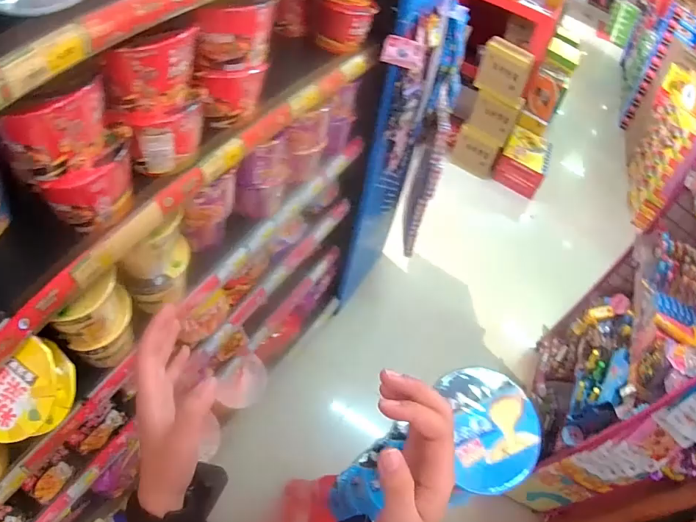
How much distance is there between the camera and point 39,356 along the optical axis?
1.418 ft

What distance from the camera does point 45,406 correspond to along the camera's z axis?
42.0 cm

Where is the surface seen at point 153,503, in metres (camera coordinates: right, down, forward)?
(-0.139, 0.183, 0.279)

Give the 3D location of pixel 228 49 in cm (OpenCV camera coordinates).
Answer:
(-14.5, -27.4, 51.8)

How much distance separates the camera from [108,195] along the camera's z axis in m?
0.470

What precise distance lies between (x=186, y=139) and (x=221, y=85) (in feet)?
0.337

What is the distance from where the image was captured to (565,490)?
3.832 ft

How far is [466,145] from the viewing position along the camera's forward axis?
93.86 inches

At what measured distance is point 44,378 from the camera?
0.428 metres

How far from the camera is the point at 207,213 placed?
0.715 meters

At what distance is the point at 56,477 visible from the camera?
66.5 centimetres

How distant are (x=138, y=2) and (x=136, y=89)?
0.387ft

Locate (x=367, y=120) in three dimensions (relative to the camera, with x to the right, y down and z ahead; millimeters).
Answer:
(56, -353, 1107)

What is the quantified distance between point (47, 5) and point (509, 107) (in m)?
2.192

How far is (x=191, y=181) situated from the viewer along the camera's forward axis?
59.9cm
